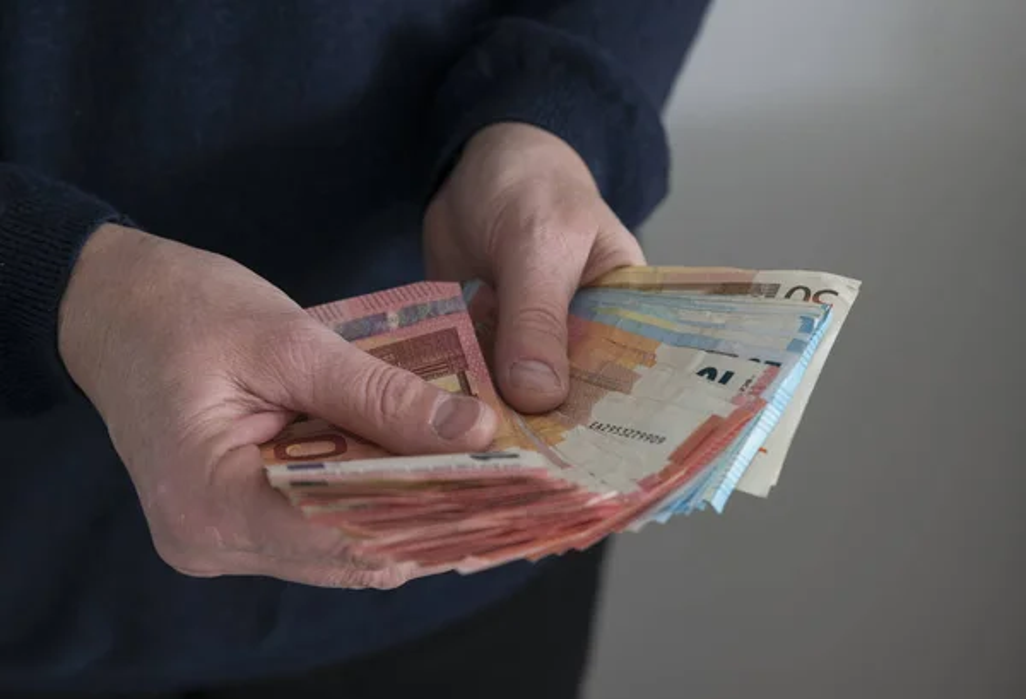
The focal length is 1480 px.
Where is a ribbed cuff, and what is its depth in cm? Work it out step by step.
Pixel: (558, 108)
Edge pixels: (457, 62), (667, 161)
Size in pixels = sqrt((667 - 457)^2 + (161 - 62)^2) = 232 px
Actual size ≈ 8.4 cm
Distance = focal length * actual size / size in pixels = 1480 * 8.4 / 232 = 53.6 cm
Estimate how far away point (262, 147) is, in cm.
51.8
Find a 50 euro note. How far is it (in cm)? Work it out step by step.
Pixel: (768, 291)
Edge pixels: (713, 270), (802, 414)
Size in pixels = sqrt((802 - 713)^2 + (414 - 270)^2) = 169 px
Actual size ≈ 5.3 cm
Distance = focal length * actual size / size in pixels = 1480 * 5.3 / 169 = 46.4 cm
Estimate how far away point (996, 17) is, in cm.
66.4
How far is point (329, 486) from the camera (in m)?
0.375
